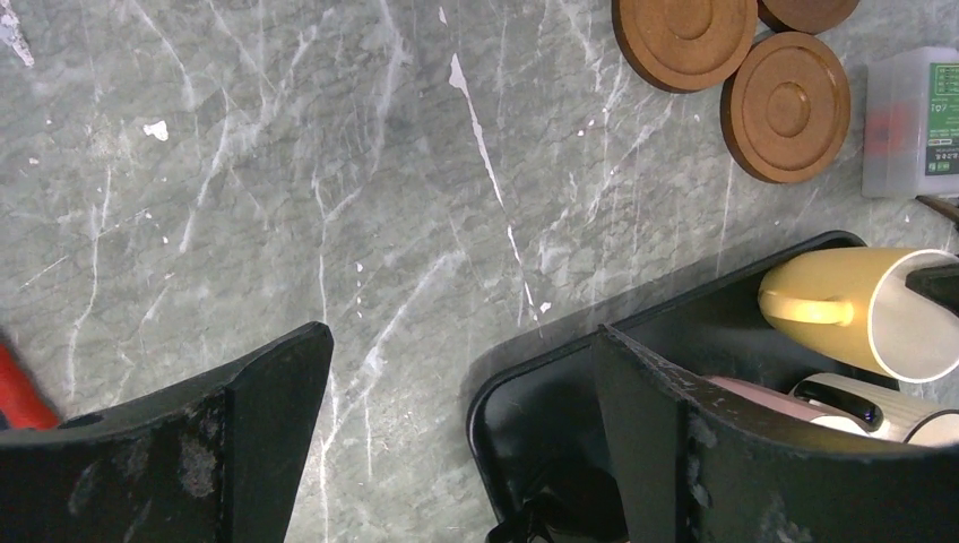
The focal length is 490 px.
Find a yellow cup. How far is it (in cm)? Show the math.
Position in the image: (837, 300)
Opposite edges: (858, 248), (858, 367)
Size in the image = 367 - 248 = 119 px
Actual size: about 7.7 cm
Distance = focal length * actual size / size in the image = 490 * 7.7 / 119 = 31.7 cm
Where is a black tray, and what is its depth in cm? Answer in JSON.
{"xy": [534, 419], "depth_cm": 34.7}
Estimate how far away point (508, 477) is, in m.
0.35
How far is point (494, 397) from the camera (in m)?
0.34
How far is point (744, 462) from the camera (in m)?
0.07
